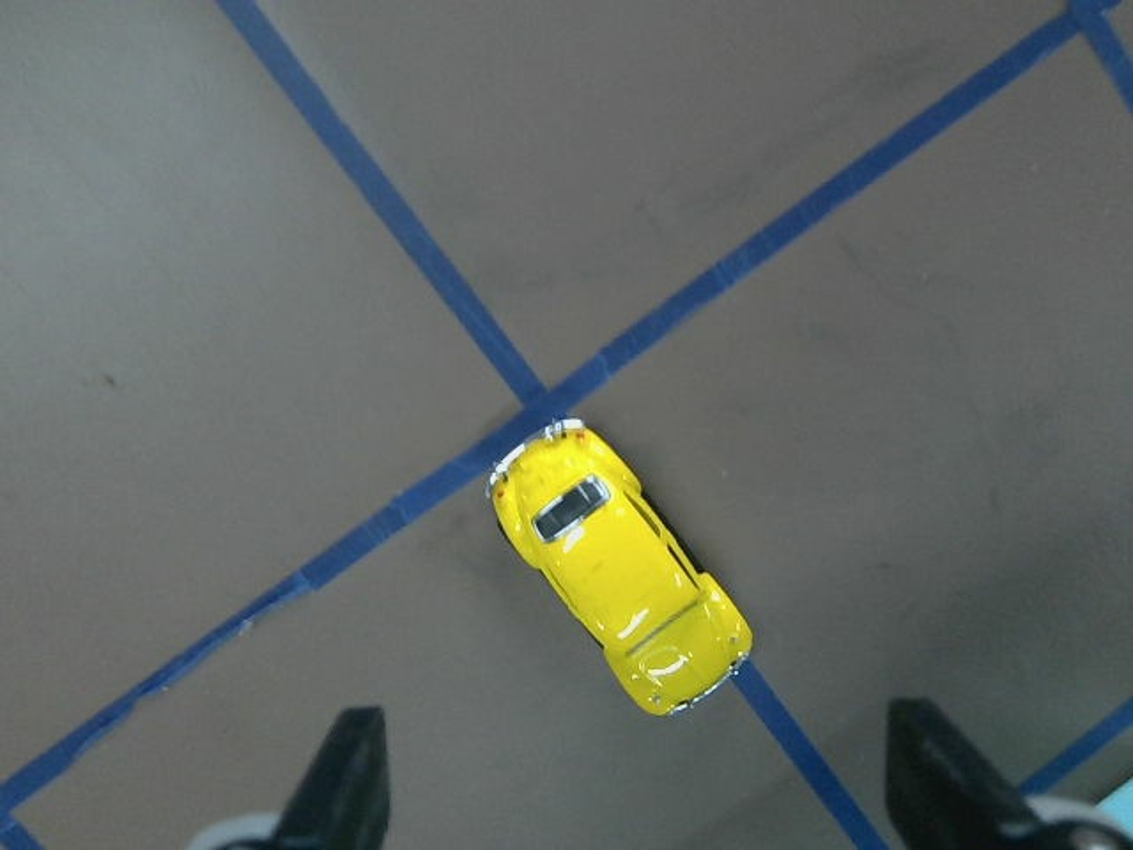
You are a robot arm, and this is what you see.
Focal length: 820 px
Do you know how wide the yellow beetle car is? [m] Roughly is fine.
Maybe 0.04 m.
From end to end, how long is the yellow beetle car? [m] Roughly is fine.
It's 0.11 m long.
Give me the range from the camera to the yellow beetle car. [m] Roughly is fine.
0.26 m, roughly.
